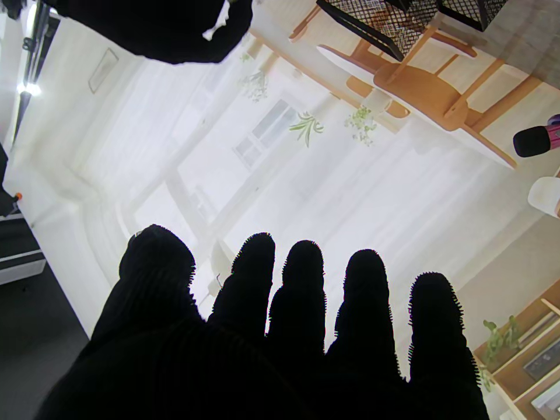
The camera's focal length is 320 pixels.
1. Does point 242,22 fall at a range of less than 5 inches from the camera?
No.
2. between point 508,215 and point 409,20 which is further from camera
Point 508,215.
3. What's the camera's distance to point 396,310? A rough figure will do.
18 inches.
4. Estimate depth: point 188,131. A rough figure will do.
32 inches.
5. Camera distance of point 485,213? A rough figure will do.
17 inches.
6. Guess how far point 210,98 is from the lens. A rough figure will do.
31 inches.
